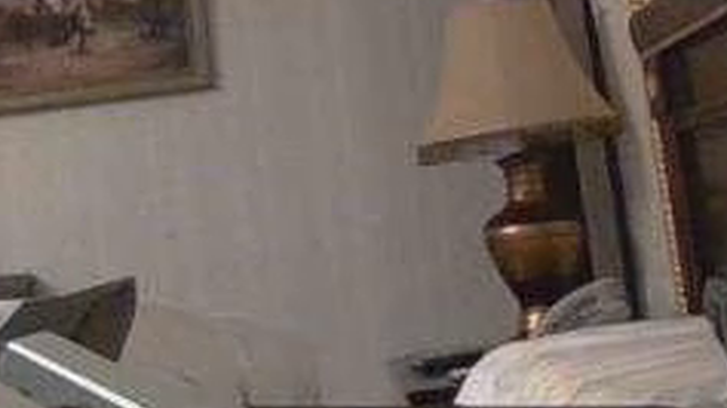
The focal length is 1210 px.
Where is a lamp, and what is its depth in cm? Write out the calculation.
Location: (519, 93)
Endpoints: (448, 19), (584, 249)
Size in the image = sqrt((584 - 448)^2 + (249 - 19)^2) = 267 px
Physical size ≈ 55.0 cm
Depth = focal length * physical size / size in the image = 1210 * 55.0 / 267 = 249.3 cm
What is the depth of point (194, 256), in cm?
365.7
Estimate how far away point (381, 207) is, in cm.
370.4
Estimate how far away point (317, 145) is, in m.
3.733
